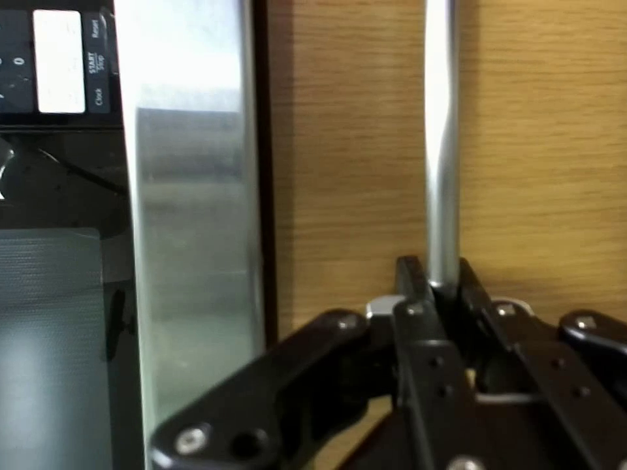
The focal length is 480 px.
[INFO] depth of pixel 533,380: 91 mm.
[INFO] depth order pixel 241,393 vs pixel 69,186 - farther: Pixel 69,186.
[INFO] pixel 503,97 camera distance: 180 mm.
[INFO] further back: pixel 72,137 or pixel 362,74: Pixel 72,137.
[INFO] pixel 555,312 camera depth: 187 mm.
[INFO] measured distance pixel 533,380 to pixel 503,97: 125 mm.
